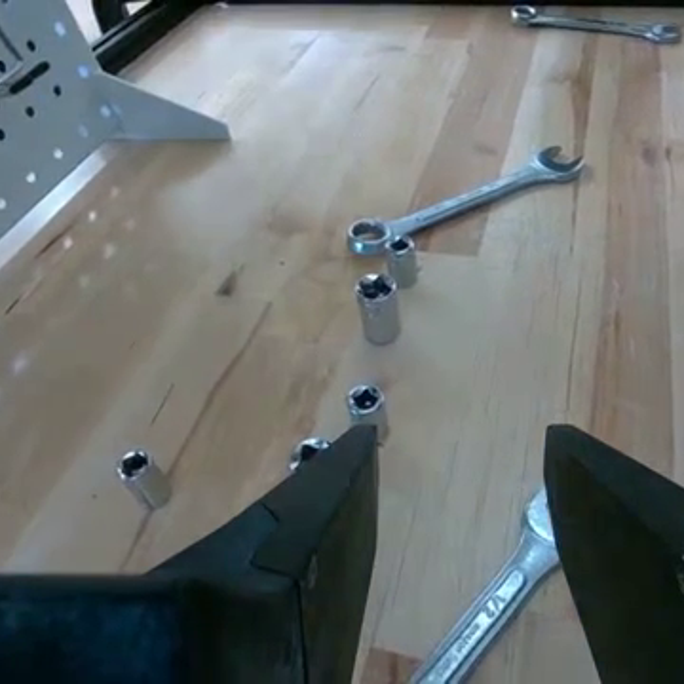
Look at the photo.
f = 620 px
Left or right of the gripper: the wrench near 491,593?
right

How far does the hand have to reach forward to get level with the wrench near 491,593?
about 5.3cm

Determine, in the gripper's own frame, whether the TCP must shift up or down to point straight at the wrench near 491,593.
down

